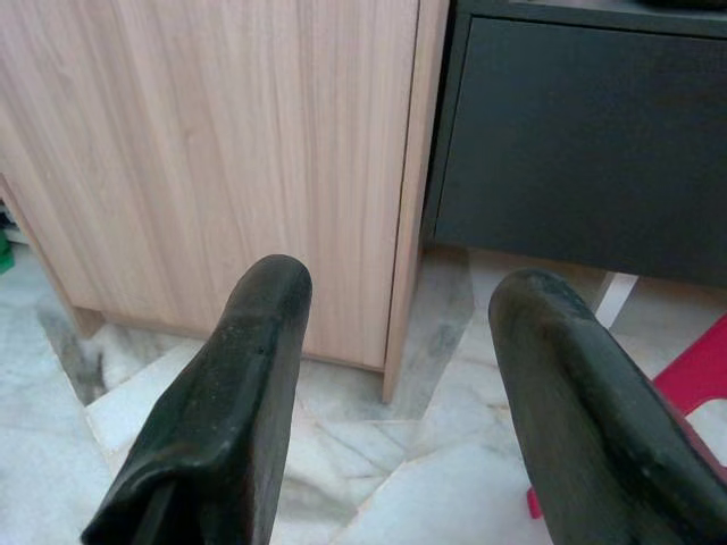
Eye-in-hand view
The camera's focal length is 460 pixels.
**Of the two, pixel (446, 273) and pixel (43, 425), which one is farther back?**
Pixel (446, 273).

**Of the two, pixel (526, 516) and pixel (533, 447), which one is farther back?**
Pixel (526, 516).

**Of the two, pixel (375, 168) and pixel (106, 176), which one is farther back?**
Pixel (106, 176).

**How far is pixel (688, 100) from where the picture was taken in centimetres? Roughly is fine.**
54 centimeters.

